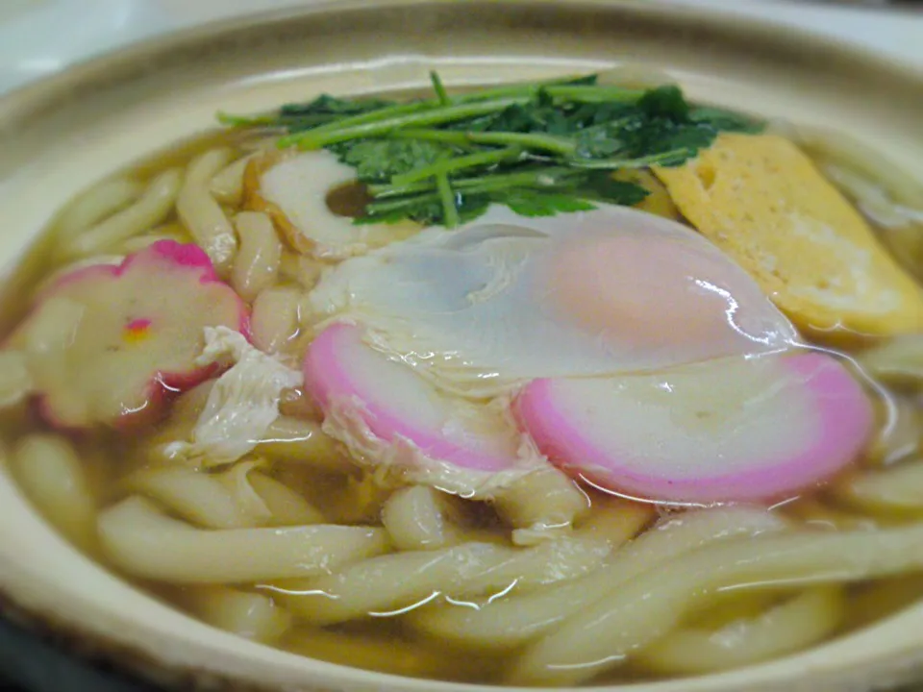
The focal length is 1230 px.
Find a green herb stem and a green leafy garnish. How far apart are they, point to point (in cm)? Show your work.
Green herb stem: at (394, 122), depth ≈ 25.6 cm
Green leafy garnish: at (503, 145), depth ≈ 25.4 cm
Difference in the image plane ≈ 2.3 cm
Depth difference = 25.6 - 25.4 = 0.2 cm
Total distance = sqrt(difference in the image plane^2 + depth difference^2) = sqrt(2.3^2 + 0.2^2) = 2.3 cm
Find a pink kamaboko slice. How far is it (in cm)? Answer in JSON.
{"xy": [705, 427], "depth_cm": 19.7}
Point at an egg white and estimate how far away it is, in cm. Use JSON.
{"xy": [517, 306], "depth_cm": 21.5}
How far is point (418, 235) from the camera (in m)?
0.232
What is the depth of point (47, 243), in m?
0.241
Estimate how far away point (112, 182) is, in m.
0.259
